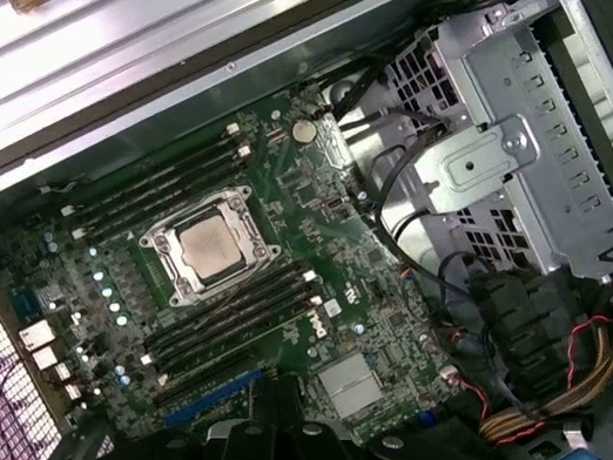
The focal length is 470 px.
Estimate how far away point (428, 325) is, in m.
0.407
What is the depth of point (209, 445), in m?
0.105
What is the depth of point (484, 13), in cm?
32.4
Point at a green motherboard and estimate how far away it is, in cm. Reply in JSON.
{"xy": [217, 265], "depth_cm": 38.7}
